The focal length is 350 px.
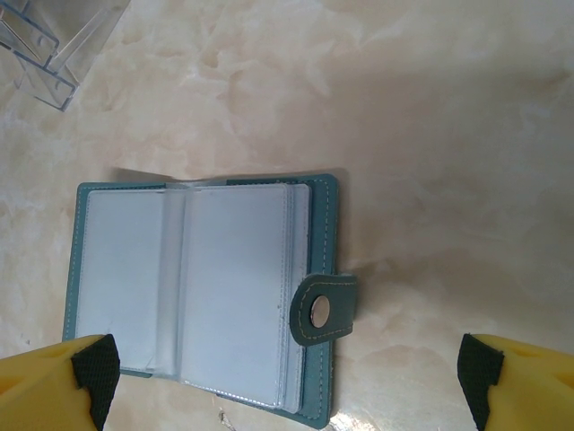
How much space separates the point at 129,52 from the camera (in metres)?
0.224

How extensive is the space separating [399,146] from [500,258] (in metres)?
0.055

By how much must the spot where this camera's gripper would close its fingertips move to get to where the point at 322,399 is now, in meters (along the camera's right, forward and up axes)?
(0.014, 0.049, -0.037)

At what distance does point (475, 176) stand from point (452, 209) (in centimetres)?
1.4

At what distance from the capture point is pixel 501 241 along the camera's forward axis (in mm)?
122

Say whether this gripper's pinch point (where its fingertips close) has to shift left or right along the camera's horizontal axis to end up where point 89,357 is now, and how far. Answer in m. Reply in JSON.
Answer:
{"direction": "left", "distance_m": 0.046}

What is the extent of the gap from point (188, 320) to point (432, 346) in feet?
0.362

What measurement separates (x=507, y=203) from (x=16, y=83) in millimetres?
361

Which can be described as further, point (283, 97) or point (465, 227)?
point (283, 97)

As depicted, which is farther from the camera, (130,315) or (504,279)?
(130,315)

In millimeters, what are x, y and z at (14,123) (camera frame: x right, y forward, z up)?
(-224, 287, 79)

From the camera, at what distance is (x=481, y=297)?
12.4cm

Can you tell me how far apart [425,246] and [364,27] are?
9.7 cm

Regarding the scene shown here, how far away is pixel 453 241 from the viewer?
129 millimetres

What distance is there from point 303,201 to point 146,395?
14.4 cm

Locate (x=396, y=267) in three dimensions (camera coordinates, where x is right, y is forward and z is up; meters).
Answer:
(0.043, 0.138, -0.019)

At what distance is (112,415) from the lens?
0.207 m

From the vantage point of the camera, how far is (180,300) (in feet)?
0.574

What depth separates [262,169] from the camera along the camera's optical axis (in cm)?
17.0

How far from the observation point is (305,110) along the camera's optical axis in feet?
0.531

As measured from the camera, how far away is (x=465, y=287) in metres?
0.126

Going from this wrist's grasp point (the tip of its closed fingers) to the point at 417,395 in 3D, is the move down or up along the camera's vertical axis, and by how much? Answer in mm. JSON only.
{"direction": "down", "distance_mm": 31}

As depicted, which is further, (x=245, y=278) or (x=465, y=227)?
(x=245, y=278)

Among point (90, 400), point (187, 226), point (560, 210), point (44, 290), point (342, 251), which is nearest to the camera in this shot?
point (90, 400)

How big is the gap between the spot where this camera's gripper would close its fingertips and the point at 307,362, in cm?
5.7

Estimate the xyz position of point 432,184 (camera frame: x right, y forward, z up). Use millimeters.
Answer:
(56, 134, 13)

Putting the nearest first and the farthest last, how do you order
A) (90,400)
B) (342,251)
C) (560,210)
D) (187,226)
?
(90,400)
(560,210)
(342,251)
(187,226)
